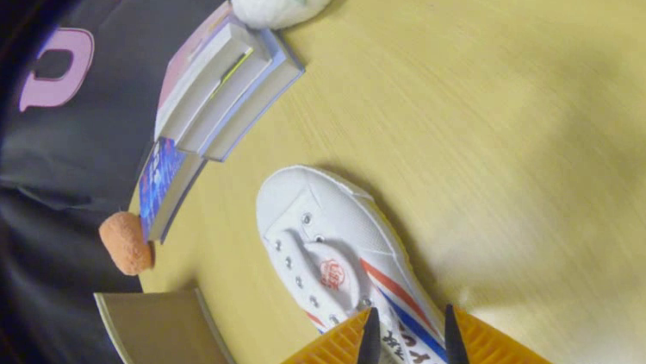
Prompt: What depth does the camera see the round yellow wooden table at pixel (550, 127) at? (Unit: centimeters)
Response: 13.9 centimeters

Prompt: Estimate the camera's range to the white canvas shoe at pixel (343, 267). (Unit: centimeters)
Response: 16.5 centimeters

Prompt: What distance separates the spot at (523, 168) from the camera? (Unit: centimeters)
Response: 14.5 centimeters

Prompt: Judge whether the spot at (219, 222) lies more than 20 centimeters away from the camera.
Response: yes

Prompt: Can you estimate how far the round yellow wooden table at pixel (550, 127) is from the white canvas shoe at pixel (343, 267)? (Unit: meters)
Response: 0.172 meters

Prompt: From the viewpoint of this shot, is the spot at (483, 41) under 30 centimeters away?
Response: yes

